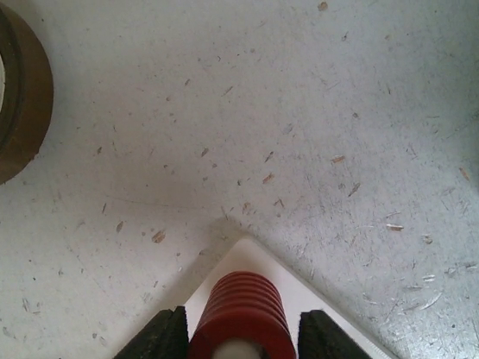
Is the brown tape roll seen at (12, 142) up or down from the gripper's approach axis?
Up.
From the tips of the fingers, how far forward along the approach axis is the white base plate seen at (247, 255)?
~6.2cm.
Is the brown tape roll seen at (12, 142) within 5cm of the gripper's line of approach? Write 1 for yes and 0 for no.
0
